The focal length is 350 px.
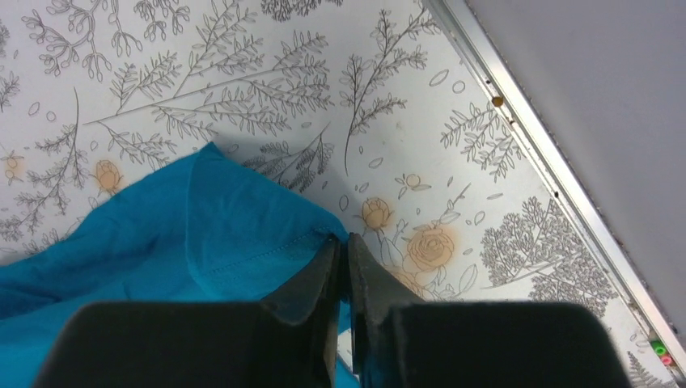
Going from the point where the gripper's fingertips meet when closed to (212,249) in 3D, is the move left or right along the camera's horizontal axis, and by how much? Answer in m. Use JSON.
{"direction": "left", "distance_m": 0.068}

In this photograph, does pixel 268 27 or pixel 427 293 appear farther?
pixel 268 27

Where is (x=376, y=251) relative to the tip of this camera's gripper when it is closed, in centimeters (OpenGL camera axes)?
(1.9, -1.5, -6.5)

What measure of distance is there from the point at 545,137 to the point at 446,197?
0.198 ft

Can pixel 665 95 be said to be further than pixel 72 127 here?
No

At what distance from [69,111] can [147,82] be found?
0.058 meters

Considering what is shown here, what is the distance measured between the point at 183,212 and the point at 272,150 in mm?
66

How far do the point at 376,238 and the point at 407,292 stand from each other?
0.407 ft

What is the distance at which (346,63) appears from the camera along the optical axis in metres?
0.185

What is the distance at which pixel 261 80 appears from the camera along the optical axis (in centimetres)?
19.3

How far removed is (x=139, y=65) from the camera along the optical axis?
0.199 m

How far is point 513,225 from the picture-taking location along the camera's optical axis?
20.0 centimetres

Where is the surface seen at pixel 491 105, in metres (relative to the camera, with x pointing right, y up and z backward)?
(0.076, 0.049, -0.183)

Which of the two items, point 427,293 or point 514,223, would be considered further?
point 514,223

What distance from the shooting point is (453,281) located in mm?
215

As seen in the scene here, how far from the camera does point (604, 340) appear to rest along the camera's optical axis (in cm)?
3.2

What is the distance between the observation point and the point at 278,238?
0.178 metres

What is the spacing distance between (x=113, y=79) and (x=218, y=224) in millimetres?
111

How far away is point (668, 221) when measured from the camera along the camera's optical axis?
18.9 cm

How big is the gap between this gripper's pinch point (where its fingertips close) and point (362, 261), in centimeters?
3.8

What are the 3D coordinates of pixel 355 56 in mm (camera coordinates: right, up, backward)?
(5, 75, -184)

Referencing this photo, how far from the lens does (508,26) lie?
171 millimetres

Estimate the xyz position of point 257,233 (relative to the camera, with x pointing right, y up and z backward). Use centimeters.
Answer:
(-4.5, -1.8, -17.8)

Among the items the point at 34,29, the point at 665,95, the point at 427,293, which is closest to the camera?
the point at 427,293

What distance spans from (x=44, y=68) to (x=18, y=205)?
9.9 cm

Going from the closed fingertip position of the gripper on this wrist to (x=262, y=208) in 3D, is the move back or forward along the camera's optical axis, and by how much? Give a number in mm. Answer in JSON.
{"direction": "forward", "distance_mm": 31}

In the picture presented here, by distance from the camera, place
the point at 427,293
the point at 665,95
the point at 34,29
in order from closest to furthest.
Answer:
1. the point at 427,293
2. the point at 665,95
3. the point at 34,29
